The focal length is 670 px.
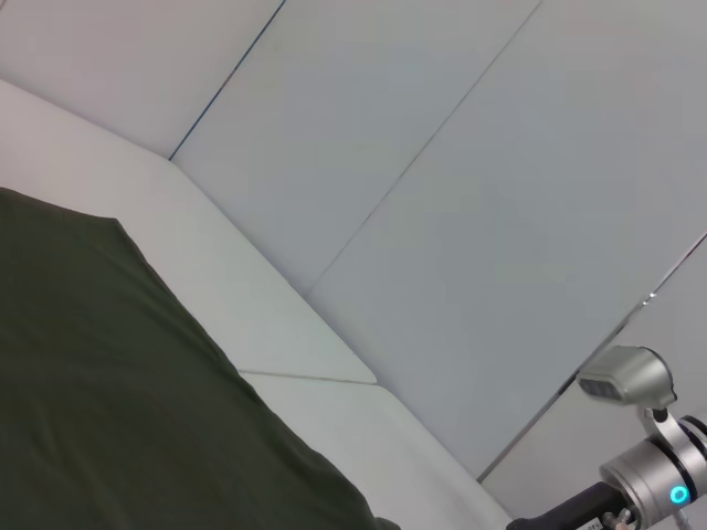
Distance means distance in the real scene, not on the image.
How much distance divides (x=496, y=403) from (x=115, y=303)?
0.538m

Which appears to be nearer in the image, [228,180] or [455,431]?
[455,431]

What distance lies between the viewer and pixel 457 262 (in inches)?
38.33

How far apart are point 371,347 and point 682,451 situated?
0.512 meters

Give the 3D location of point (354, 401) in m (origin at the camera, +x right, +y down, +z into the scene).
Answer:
(0.010, 0.165, 0.840)

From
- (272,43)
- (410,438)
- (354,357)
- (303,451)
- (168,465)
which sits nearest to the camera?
(168,465)

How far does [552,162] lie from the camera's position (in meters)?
0.934

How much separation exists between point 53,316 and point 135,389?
85 millimetres

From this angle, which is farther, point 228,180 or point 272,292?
point 228,180

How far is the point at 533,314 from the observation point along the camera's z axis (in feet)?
2.999

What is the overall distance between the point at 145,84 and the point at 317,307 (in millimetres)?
460

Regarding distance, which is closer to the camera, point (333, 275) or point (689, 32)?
point (689, 32)

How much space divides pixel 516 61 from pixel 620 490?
637mm

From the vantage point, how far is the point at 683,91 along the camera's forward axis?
2.862 feet

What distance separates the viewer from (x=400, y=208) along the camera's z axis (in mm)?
1029

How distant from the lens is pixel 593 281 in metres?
0.885

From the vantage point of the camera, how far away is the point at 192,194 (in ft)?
3.728

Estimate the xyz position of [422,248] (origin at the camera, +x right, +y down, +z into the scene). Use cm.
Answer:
(11.5, -3.1, 100.3)

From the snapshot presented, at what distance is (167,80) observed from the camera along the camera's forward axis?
1126mm

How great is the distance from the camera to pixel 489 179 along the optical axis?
38.21 inches

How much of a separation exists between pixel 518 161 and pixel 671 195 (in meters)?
0.201

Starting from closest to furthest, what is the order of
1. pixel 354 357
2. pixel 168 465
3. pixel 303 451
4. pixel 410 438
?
pixel 168 465 < pixel 303 451 < pixel 410 438 < pixel 354 357

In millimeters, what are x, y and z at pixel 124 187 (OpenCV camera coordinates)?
(-299, -112, 916)
